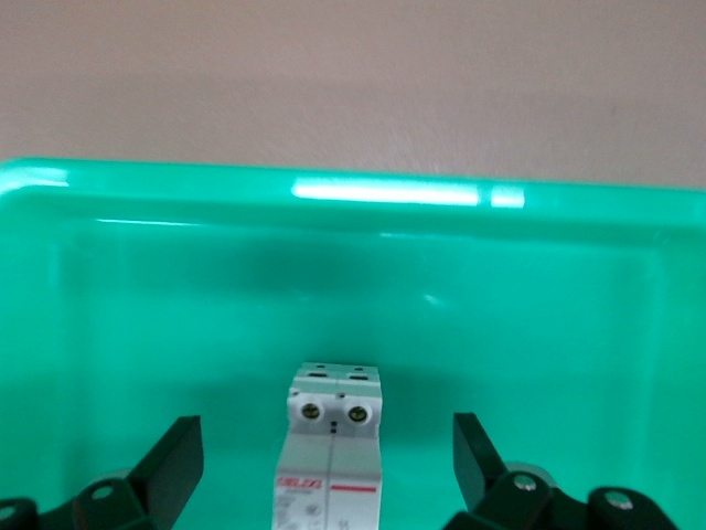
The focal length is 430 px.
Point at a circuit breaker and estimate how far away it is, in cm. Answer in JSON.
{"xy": [331, 453], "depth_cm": 15.4}
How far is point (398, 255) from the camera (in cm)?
20.2
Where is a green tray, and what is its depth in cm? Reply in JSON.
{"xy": [166, 309], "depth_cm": 20.6}
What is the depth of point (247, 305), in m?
0.205
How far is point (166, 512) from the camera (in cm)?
12.0
